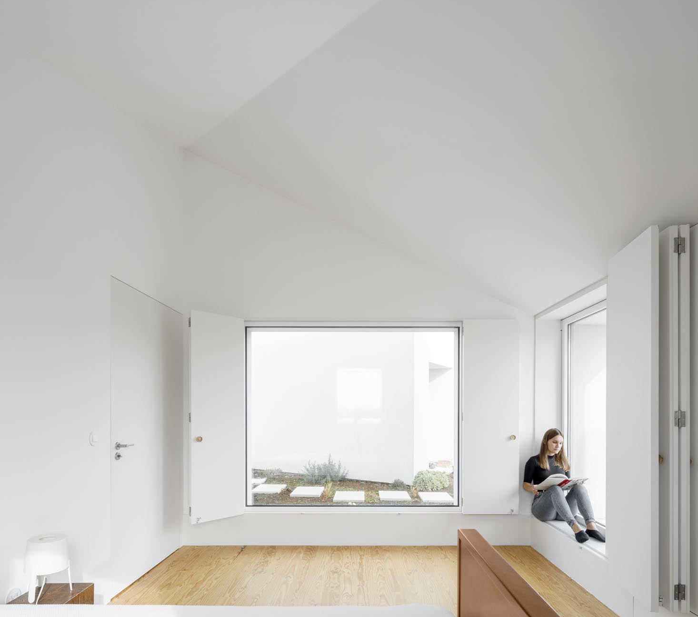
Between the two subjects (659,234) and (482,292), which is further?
(482,292)

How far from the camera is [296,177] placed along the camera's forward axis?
473 centimetres

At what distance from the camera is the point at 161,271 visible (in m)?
4.79

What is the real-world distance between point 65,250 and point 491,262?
108 inches

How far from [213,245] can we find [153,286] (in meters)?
0.92

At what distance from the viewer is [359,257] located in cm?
541

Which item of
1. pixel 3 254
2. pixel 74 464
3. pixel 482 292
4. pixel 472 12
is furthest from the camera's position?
pixel 482 292

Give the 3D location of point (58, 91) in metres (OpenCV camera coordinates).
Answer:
(-1.57, -1.17, 3.36)

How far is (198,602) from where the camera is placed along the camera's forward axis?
383cm

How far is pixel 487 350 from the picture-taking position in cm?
529

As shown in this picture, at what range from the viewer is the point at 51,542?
2815 millimetres

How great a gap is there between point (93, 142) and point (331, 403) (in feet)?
9.44

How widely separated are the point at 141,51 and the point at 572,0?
7.39ft

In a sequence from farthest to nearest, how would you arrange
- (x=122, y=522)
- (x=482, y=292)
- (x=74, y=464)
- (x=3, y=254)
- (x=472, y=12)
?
(x=482, y=292), (x=122, y=522), (x=74, y=464), (x=3, y=254), (x=472, y=12)

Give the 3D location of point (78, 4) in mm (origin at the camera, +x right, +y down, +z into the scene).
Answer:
(-1201, -1354, 2765)

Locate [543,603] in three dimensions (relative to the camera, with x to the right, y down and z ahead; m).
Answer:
(0.49, 0.75, 1.60)

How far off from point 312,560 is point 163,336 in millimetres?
2063

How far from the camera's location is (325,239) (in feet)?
17.8

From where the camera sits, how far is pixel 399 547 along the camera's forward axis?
5.16m

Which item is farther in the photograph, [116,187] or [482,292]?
[482,292]

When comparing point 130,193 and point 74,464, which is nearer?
point 74,464

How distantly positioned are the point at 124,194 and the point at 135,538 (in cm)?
231

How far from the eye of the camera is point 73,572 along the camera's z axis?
11.0 ft
